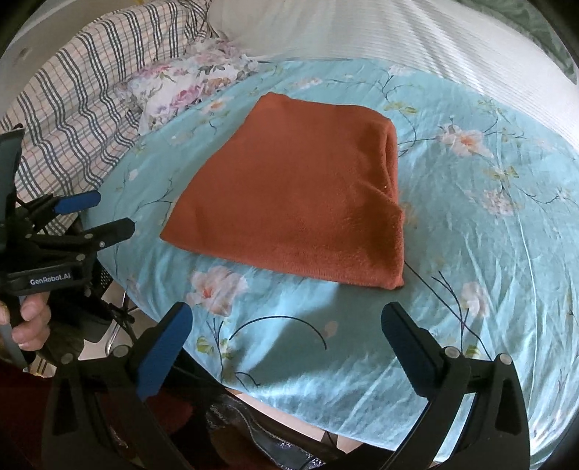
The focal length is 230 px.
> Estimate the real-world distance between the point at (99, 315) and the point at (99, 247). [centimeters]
95.3 cm
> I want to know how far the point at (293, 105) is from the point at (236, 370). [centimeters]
38.5 cm
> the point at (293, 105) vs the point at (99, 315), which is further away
The point at (99, 315)
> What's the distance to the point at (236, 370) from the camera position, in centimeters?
17.0 cm
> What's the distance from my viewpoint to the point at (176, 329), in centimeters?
8.6 cm
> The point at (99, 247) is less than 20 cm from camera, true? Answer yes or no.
Yes
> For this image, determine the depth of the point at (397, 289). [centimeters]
16.1 cm
